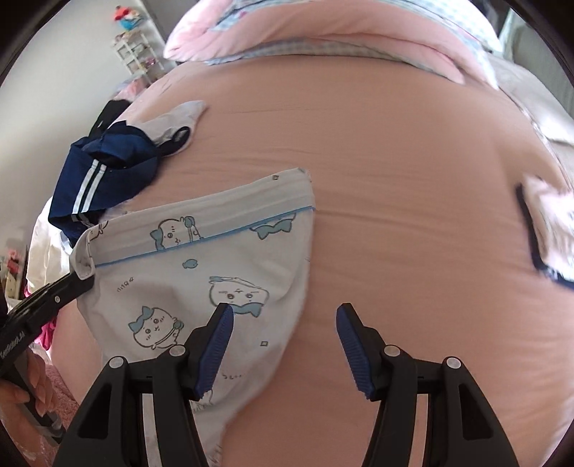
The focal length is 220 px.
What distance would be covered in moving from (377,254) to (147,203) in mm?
320

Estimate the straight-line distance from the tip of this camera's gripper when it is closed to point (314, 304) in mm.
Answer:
47

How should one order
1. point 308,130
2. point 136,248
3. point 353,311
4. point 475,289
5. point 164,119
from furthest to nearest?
point 164,119, point 308,130, point 136,248, point 475,289, point 353,311

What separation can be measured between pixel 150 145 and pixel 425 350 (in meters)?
0.465

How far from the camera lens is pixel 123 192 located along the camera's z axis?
0.977 feet

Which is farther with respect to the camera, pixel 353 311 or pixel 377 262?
pixel 377 262

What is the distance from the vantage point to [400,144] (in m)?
0.226

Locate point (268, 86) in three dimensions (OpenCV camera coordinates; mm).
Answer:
(-39, -339, 365)

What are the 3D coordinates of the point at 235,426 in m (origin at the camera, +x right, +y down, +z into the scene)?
(-0.044, 0.148, 0.138)

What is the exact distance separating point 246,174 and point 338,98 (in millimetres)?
209

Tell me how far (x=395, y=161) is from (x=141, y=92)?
92.23 inches

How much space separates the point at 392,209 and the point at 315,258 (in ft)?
0.295

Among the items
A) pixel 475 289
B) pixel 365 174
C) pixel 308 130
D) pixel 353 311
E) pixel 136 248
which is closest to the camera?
pixel 353 311

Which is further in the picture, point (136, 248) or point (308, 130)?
point (308, 130)

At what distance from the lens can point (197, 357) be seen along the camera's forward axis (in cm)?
6.9

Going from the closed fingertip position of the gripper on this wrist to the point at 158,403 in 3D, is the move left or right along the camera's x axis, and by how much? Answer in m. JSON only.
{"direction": "left", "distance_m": 0.039}

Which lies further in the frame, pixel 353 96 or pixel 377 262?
pixel 353 96

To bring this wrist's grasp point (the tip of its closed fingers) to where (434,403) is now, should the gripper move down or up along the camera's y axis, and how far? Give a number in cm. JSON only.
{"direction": "down", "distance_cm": 1.9}

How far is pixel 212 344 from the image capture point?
0.080m

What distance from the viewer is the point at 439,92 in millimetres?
266

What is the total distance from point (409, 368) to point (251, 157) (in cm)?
27.9

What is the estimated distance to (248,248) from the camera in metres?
0.181

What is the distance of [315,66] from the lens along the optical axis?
378 millimetres

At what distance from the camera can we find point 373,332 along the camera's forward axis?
87 millimetres

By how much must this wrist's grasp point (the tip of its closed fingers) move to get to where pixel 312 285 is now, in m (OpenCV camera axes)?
(0.020, -0.008, 0.049)

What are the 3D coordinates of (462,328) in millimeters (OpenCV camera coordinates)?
(145, 65, 132)

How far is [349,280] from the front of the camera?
17.3 centimetres
